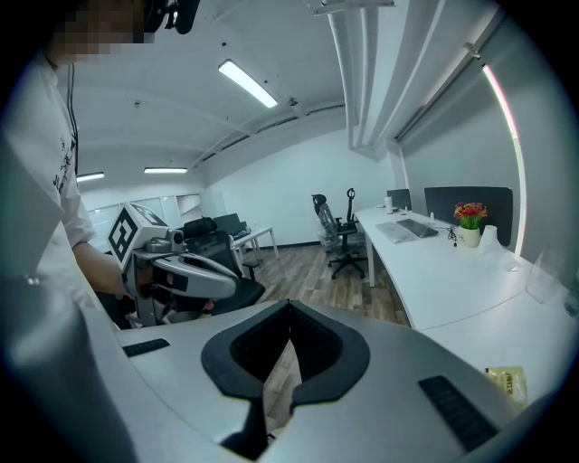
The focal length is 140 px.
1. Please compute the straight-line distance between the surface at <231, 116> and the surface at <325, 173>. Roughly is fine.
My estimate is 248 centimetres.
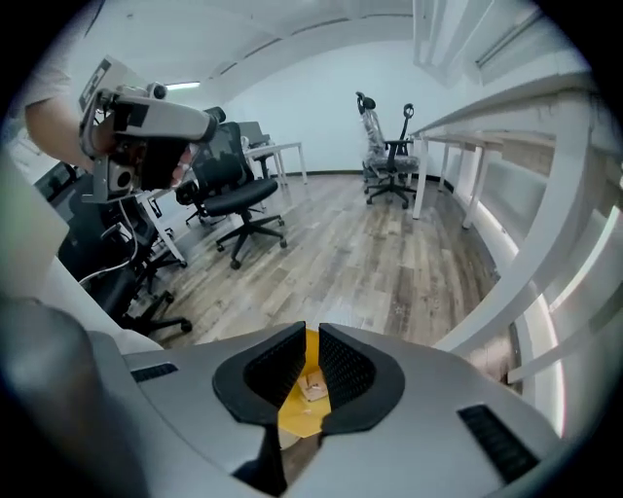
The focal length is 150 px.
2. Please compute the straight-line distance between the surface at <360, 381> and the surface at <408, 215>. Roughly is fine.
My estimate is 152 centimetres.
